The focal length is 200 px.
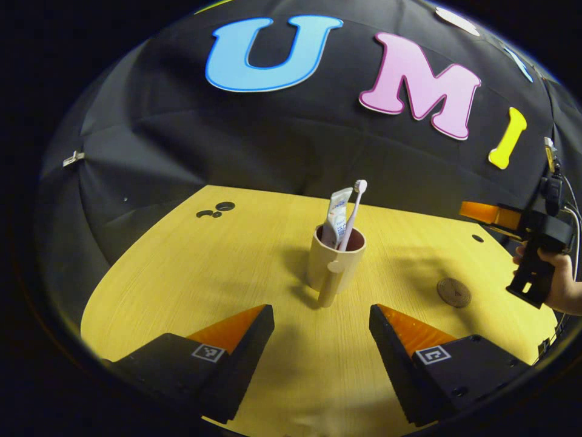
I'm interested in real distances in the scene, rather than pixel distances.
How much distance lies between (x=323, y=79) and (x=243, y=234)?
1.397 feet

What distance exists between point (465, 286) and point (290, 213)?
465mm

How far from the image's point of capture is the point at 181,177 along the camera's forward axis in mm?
547

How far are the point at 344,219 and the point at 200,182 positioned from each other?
51.2 cm

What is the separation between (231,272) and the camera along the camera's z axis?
0.984 ft

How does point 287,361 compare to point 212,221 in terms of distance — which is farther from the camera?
point 212,221

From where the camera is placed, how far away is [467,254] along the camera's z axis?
365 mm

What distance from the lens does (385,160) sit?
1.466 feet

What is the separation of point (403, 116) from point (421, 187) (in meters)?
0.253

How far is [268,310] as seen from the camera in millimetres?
137

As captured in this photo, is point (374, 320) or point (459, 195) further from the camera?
point (459, 195)

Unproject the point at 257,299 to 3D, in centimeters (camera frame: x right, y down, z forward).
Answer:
(-5.3, 13.1, 25.7)

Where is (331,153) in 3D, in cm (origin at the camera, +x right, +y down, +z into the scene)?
(10.0, -18.9, 46.5)

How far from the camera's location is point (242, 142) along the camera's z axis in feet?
1.547

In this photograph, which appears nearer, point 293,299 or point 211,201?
point 293,299

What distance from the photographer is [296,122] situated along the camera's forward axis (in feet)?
1.365

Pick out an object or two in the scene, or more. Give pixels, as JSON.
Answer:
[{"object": "cup", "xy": [334, 261]}]

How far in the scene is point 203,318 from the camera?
21.5 cm
